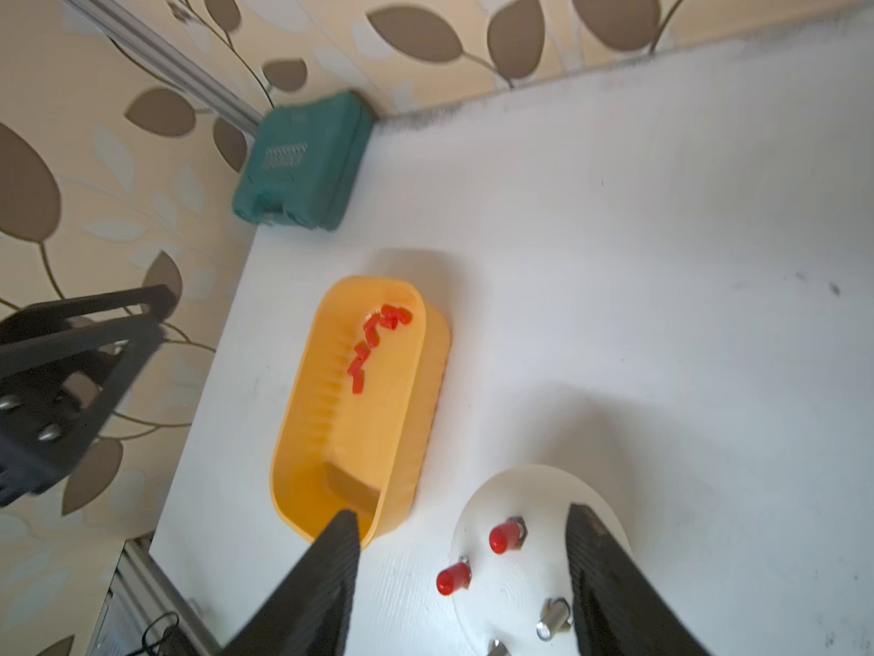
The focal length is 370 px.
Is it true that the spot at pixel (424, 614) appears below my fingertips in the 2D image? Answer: Yes.
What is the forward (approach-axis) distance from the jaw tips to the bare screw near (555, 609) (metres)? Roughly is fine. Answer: Approx. 0.05 m.
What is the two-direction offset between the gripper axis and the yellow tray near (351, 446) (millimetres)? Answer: It's 127 mm left and 229 mm down.
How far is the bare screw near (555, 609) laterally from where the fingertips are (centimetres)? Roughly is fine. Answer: I'd say 5 cm right.
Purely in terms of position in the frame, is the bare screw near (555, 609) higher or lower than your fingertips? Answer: The bare screw near (555, 609) is lower in the frame.
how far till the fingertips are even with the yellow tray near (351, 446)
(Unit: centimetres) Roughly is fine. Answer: Around 26 cm forward.
